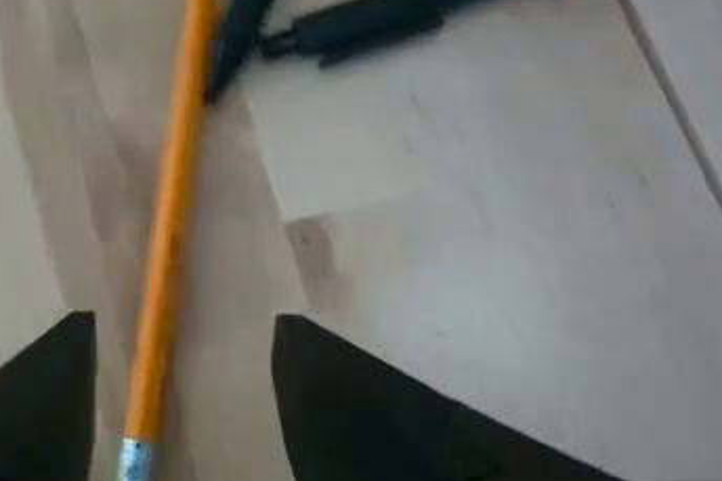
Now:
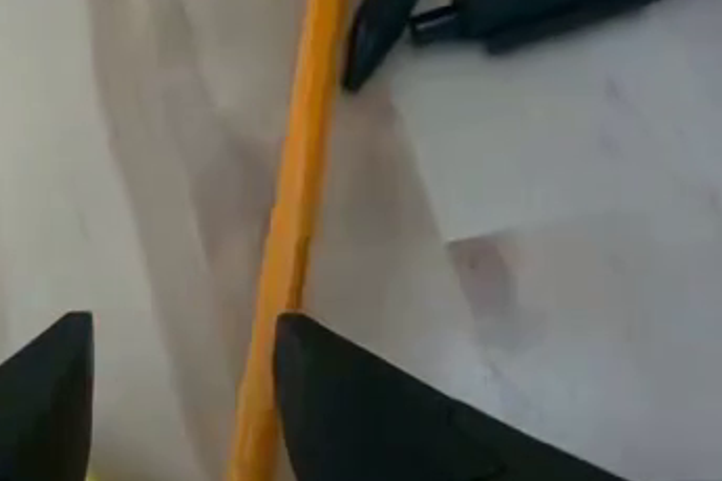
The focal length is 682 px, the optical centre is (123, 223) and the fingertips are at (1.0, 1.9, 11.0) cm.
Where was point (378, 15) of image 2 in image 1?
[232, 36]
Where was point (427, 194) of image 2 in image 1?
[270, 183]
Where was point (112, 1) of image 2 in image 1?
[17, 16]
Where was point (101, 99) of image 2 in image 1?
[11, 106]
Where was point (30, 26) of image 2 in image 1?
out of view
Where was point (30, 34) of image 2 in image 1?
out of view
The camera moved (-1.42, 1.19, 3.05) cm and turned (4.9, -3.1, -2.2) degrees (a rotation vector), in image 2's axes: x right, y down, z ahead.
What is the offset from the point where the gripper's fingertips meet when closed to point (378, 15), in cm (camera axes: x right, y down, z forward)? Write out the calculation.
Same point in image 1: (232, 36)
Lens distortion: small
Without the rotation = (232, 36) rotated by (-4.9, 3.1, 2.2) degrees = (274, 101)
Shift in x = 274 − 378 = -104 px
Pixels from centre = 274 − 123 = 151 px
Depth = (focal length × move right − pixels from centre × move ahead) ÷ shift = (682 × (-1.42) − 151 × 3.05) ÷ (-104) = (-968.44 − 460.55) ÷ (-104) = -1428.99 ÷ (-104) = 13.7 cm
Right of the camera = (x − centre x) × depth ÷ focal length = (378 − 123) × 13.7 ÷ 682 = 5.1 cm
Down from the camera = (y − centre y) × depth ÷ focal length = (15 − 223) × 13.7 ÷ 682 = -4.2 cm
Offset = (right, down, depth) − fingertips = (5.1, -4.2, 13.7) − (1.0, 1.9, 11.0) = (4.1, -6.1, 2.7) cm
Would closing now pinch that exact spot? no
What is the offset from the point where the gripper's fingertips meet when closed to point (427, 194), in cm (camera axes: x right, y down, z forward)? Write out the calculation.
Same point in image 1: (270, 183)
Lens distortion: small
Without the rotation = (270, 183) rotated by (-4.9, 3.1, 2.2) degrees = (309, 248)
Shift in x = 309 − 427 = -118 px
Pixels from centre = 309 − 123 = 186 px
Depth = (focal length × move right − pixels from centre × move ahead) ÷ shift = (682 × (-1.42) − 186 × 3.05) ÷ (-118) = (-968.44 − 567.3) ÷ (-118) = -1535.74 ÷ (-118) = 13.0 cm
Right of the camera = (x − centre x) × depth ÷ focal length = (427 − 123) × 13.0 ÷ 682 = 5.8 cm
Down from the camera = (y − centre y) × depth ÷ focal length = (194 − 223) × 13.0 ÷ 682 = -0.6 cm
Offset = (right, down, depth) − fingertips = (5.8, -0.6, 13.0) − (1.0, 1.9, 11.0) = (4.8, -2.5, 2.0) cm
Would closing now pinch that exact spot? no
